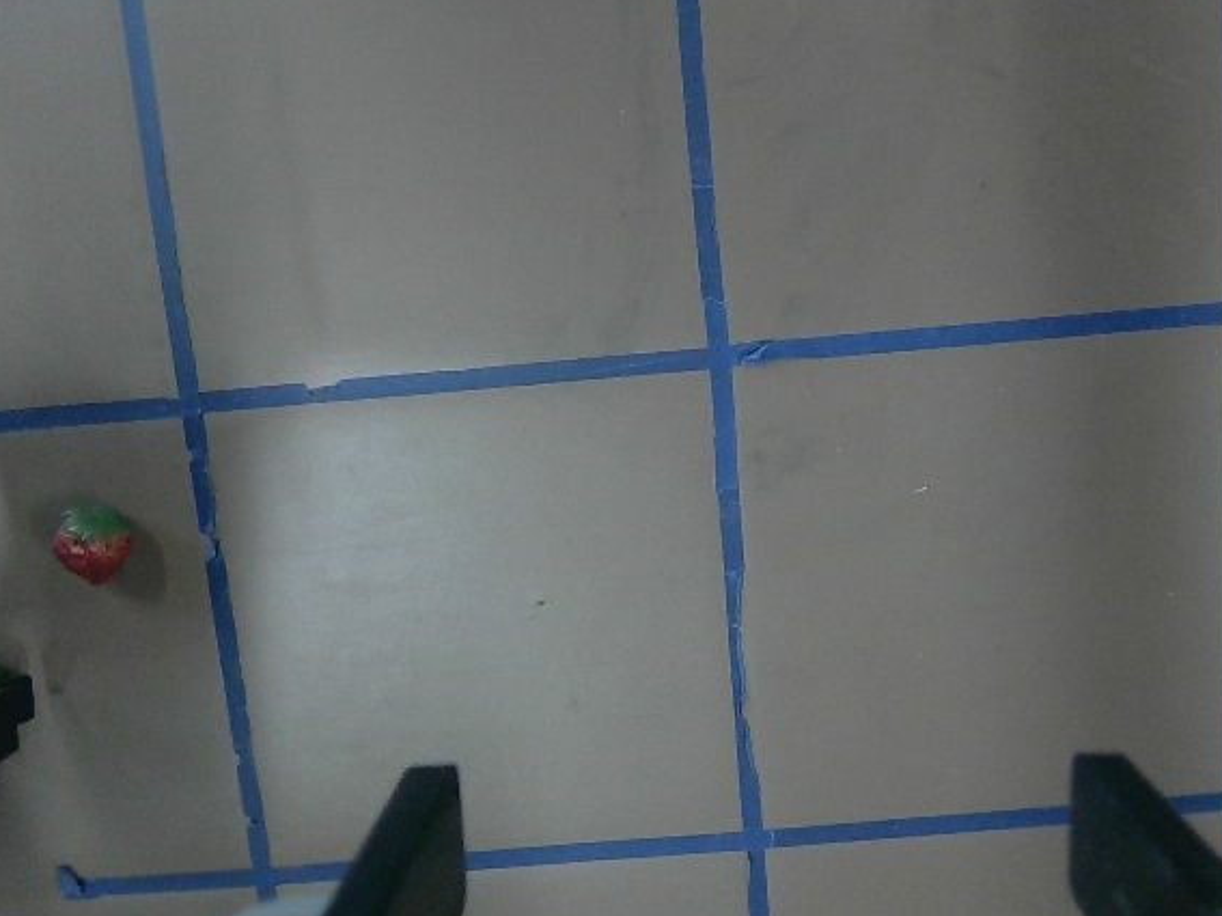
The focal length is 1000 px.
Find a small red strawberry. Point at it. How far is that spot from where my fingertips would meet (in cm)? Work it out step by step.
Where the fingertips would meet: pixel (759, 784), depth ~ 16.0 cm
Small red strawberry: pixel (93, 533), depth ~ 44.2 cm
Forward = object depth - fingertip depth = 44.2 - 16.0 = 28.2 cm
Right of the fingertips ~ -27.3 cm
Down from the fingertips ~ -0.9 cm
Distance = sqrt(forward**2 + right**2 + down**2) = sqrt(28.2**2 + (-27.3)**2 + (-0.9)**2) = 39.3 cm
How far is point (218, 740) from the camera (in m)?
0.479
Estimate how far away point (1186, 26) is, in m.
0.436
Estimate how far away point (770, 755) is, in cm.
48.3
